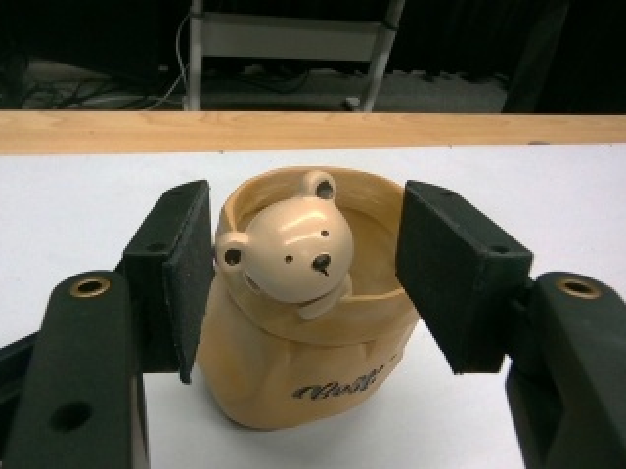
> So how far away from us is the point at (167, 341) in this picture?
I'd say 8.1cm.
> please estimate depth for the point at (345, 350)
I'd say 12.2cm.
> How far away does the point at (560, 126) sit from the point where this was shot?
The camera is 52.2cm from the point at (560, 126).
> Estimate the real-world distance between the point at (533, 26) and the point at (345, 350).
Looks like 166.2cm.
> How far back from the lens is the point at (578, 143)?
It's 49.1cm away.
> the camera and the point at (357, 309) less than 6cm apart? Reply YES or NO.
NO.
